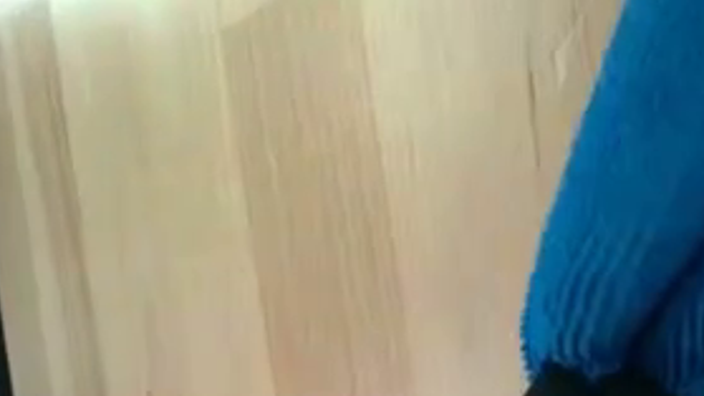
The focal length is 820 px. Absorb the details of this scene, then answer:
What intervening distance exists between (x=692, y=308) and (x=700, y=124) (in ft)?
0.069

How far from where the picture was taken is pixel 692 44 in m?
0.081

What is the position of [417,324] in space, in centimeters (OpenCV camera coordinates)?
(1.1, 2.0, 13.0)

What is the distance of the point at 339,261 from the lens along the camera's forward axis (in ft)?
0.480

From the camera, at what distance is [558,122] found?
106 millimetres

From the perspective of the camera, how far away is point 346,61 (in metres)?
0.141

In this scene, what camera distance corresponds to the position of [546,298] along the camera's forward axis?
9.6 centimetres

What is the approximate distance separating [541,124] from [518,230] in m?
0.015

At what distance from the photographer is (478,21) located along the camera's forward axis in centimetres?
11.7

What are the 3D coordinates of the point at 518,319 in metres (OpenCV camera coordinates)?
(0.023, 0.017, 0.112)

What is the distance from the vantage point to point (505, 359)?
0.378 feet

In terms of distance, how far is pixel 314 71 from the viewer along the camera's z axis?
14.9cm

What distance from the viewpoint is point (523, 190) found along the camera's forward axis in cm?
11.1

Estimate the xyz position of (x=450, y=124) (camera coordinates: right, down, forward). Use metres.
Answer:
(0.015, -0.011, 0.122)
